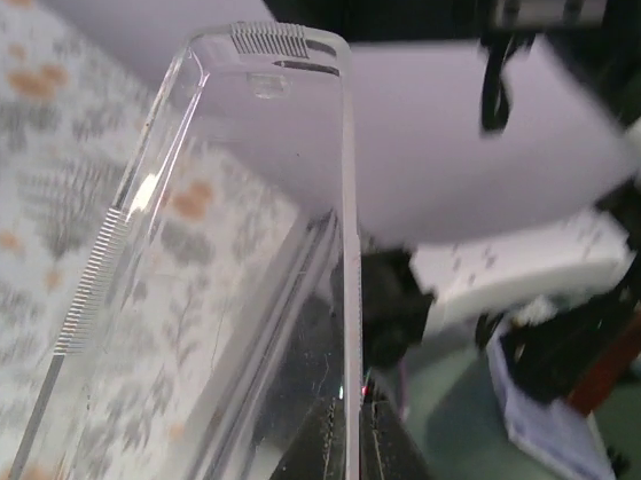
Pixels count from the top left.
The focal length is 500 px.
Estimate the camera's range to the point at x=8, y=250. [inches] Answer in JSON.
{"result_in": 15.0}
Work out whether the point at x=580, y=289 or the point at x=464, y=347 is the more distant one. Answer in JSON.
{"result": "point at x=464, y=347"}
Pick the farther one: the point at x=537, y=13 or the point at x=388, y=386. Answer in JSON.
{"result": "point at x=388, y=386"}
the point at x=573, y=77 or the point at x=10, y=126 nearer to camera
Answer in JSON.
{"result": "point at x=573, y=77"}
